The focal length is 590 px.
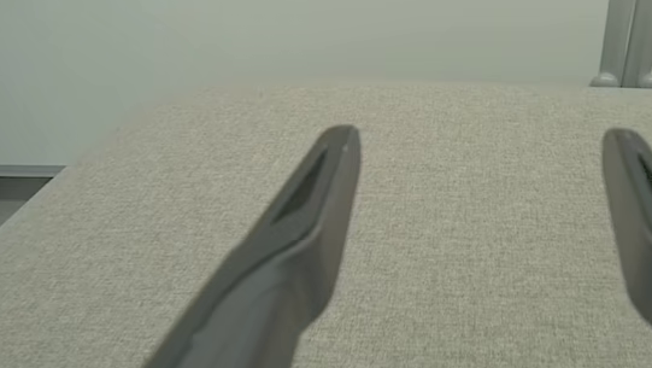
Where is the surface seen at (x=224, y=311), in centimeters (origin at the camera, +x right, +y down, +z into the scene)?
(-1.1, 1.5, 7.5)

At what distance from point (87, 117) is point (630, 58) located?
0.769 meters

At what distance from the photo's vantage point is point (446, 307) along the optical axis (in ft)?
0.885

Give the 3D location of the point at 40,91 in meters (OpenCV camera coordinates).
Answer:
(-0.390, -0.133, 0.910)

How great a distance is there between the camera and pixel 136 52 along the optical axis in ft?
2.778

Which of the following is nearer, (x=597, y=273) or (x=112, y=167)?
(x=597, y=273)

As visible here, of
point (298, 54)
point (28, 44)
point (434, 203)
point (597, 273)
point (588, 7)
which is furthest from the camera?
point (28, 44)

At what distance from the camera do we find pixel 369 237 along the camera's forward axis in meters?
0.315

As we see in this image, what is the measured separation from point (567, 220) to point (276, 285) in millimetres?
260

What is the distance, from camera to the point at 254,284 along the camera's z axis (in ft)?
0.255

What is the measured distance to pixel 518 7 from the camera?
707 millimetres

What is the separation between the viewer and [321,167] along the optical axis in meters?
0.097

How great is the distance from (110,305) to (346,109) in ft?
0.679

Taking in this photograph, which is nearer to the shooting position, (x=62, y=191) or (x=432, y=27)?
(x=62, y=191)

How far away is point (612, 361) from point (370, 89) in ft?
0.947

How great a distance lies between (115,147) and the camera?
0.457 metres

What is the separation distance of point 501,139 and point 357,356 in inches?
7.36

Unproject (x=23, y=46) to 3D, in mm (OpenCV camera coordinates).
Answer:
(-399, -188, 875)

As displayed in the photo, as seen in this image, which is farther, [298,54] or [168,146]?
[298,54]

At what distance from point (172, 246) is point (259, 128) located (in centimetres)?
12.4

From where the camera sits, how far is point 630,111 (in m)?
0.397

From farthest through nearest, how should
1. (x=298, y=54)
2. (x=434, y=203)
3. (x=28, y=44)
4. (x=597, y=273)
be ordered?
(x=28, y=44) > (x=298, y=54) > (x=434, y=203) > (x=597, y=273)

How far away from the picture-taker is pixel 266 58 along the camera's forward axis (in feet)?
2.682
